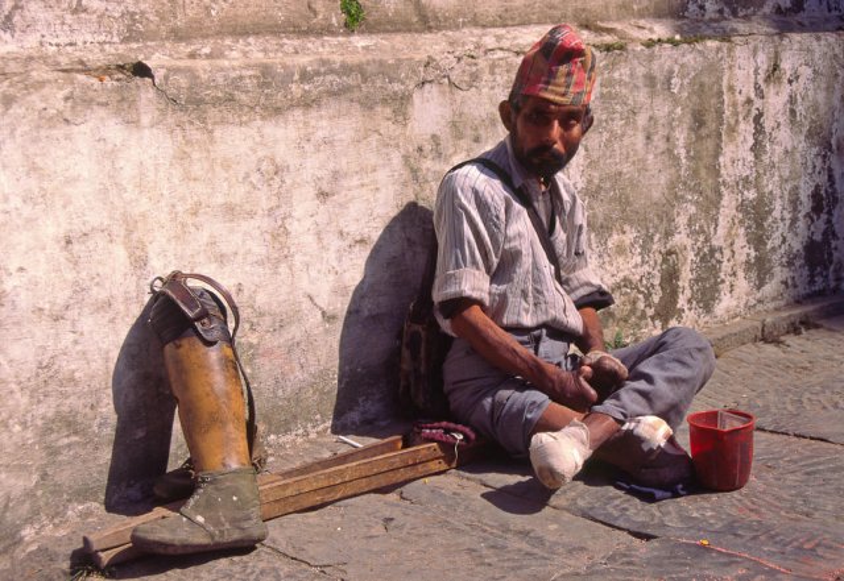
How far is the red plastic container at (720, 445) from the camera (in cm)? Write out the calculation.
Edges: (721, 408), (720, 491)
Real size ≈ 25.0 cm
Size in the image = √((721 − 720)² + (491 − 408)²) = 83 px
Focal length ≈ 1170 px
Depth = focal length × real size / size in the image = 1170 × 25.0 / 83 = 352.4 cm
